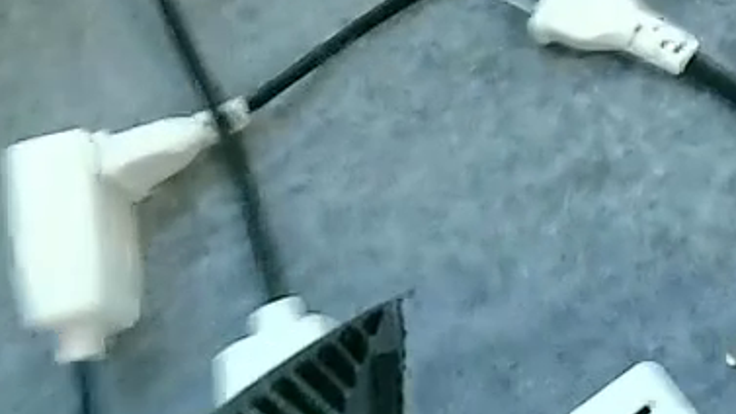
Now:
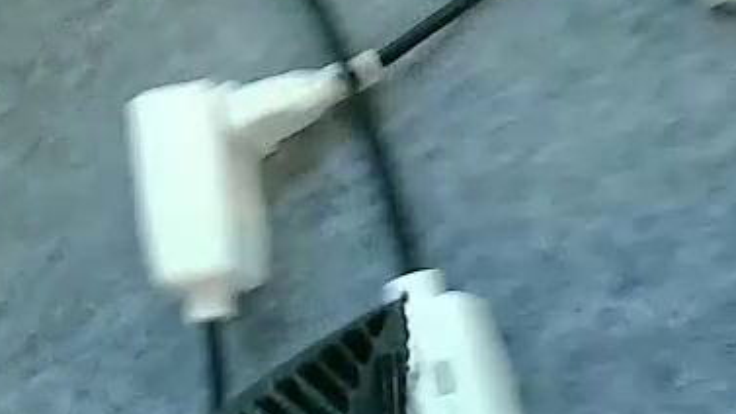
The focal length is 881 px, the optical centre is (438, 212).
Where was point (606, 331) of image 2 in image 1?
[455, 346]
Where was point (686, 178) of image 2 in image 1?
[522, 202]
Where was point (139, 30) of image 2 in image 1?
[20, 85]
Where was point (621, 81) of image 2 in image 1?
[465, 117]
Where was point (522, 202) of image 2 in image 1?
[378, 230]
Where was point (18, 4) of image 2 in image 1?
out of view
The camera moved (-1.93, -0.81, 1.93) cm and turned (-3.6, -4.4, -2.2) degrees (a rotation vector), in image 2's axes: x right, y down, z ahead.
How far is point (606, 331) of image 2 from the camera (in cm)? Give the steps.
Same point in image 1: (455, 346)
Lens distortion: small
Without the rotation = (455, 346) rotated by (3.6, 4.4, 2.2) degrees = (518, 292)
Disparity in x = 518 − 606 = -88 px
Pixels from centre = 518 − 438 = 80 px
Depth = (focal length × move right − pixels from centre × move ahead) ÷ disparity = (881 × (-1.93) − 80 × 1.93) ÷ (-88) = (-1700.33 − 154.4) ÷ (-88) = -1854.73 ÷ (-88) = 21.1 cm
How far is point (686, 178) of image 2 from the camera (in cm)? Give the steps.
Same point in image 1: (522, 202)
Lens distortion: small
Without the rotation = (522, 202) rotated by (3.6, 4.4, 2.2) degrees = (593, 151)
Disparity in x = 593 − 686 = -93 px
Pixels from centre = 593 − 438 = 155 px
Depth = (focal length × move right − pixels from centre × move ahead) ÷ disparity = (881 × (-1.93) − 155 × 1.93) ÷ (-93) = (-1700.33 − 299.15) ÷ (-93) = -1999.48 ÷ (-93) = 21.5 cm
